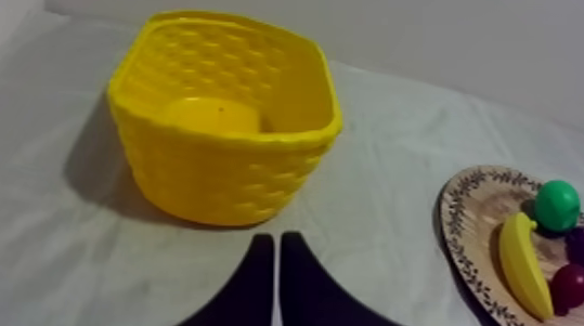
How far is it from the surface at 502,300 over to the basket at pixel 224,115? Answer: 379mm
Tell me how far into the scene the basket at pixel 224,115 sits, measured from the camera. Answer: 503mm
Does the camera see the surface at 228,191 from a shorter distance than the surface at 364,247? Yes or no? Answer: yes
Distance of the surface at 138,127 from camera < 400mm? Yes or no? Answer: yes
